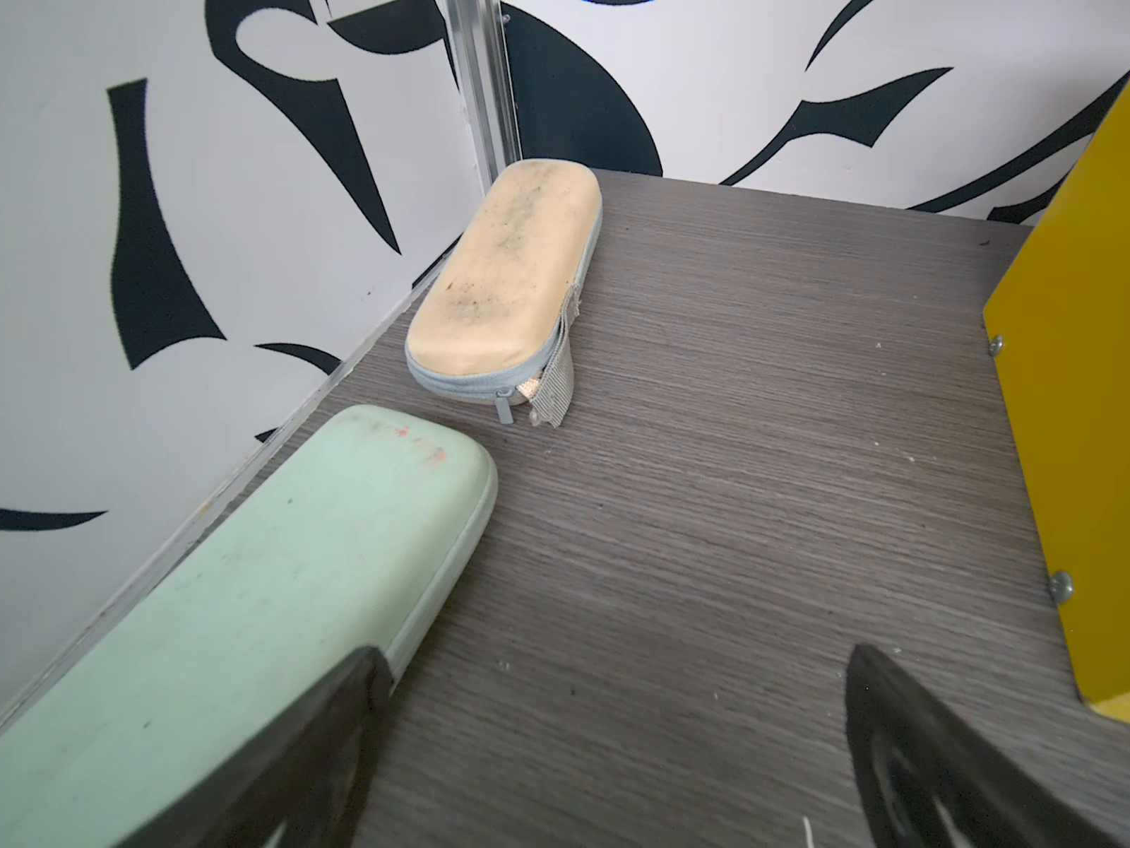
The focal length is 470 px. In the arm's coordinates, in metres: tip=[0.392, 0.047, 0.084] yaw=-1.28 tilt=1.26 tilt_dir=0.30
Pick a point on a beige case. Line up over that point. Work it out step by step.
Beige case: pixel (486, 348)
Where the gripper would land: (609, 763)
Offset right in the image ≈ -0.053 m
Offset up in the image ≈ 0.135 m
Image right, in the arm's axes = (cos(yaw), sin(yaw)) = (cos(-1.28), sin(-1.28)) = (0.287, -0.958)
Image up, in the arm's axes = (-sin(yaw), cos(yaw)) = (0.958, 0.287)
Move = offset right × image right + offset up × image up = -0.053 × (0.287, -0.958) + 0.135 × (0.958, 0.287) = (0.114, 0.090) m
Goal = tip + move = (0.392, 0.047) + (0.114, 0.090) = (0.506, 0.137) m
Length of the move = √(0.114² + 0.090²) = 0.145 m
Lined up before the move (within 0.02 m)? 0.145 ≥ 0.02, so no
